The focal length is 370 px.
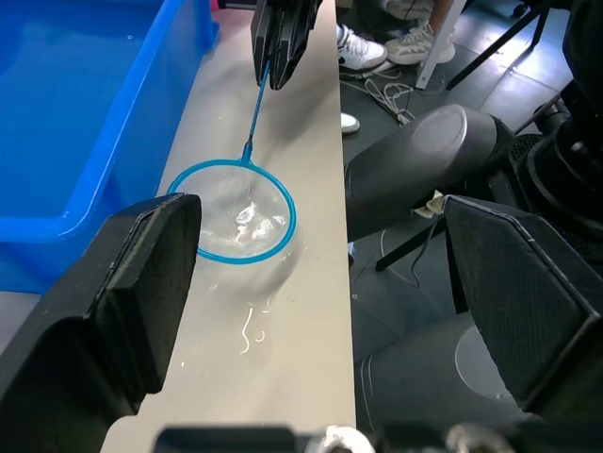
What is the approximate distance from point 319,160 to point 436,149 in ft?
0.522

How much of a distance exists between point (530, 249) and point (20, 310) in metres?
0.240

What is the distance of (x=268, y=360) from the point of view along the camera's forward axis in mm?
196

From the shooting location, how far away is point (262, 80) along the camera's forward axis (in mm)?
258

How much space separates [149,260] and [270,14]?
0.780 ft

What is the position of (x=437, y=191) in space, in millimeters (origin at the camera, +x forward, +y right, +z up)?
(404, 146, 36)

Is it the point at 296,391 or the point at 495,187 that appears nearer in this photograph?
the point at 296,391

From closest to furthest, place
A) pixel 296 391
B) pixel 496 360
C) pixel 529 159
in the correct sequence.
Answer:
pixel 496 360 < pixel 296 391 < pixel 529 159

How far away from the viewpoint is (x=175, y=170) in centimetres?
26.3

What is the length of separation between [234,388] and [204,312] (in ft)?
0.147

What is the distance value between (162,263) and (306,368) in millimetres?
145

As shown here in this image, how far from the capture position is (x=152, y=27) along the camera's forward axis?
0.221 meters

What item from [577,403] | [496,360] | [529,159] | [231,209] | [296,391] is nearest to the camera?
[577,403]

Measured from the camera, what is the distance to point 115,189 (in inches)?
7.10

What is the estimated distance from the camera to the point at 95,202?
15.0 centimetres

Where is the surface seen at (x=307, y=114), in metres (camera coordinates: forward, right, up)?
(0.311, 0.003, 0.092)

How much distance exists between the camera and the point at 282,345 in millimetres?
201

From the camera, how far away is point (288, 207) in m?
0.249

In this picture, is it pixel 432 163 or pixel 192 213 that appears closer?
pixel 192 213

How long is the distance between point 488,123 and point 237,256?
0.295 metres

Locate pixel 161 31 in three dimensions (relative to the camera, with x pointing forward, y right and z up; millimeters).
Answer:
(221, -85, 115)

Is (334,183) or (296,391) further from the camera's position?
(334,183)

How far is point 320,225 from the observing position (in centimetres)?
24.7
